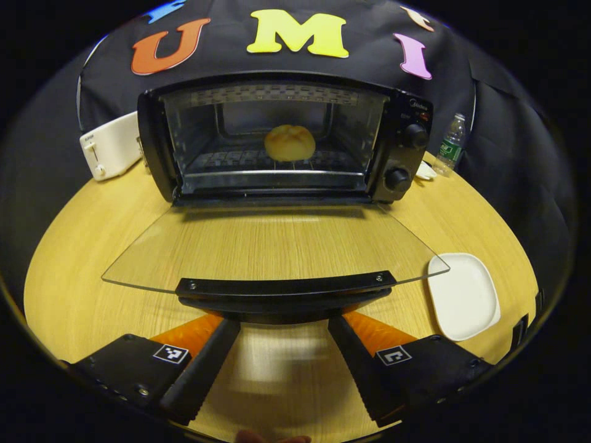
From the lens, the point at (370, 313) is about 14 centimetres away.
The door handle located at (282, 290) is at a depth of 10 centimetres.
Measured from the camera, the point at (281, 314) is 10 centimetres away.
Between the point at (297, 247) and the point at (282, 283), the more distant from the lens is the point at (297, 247).
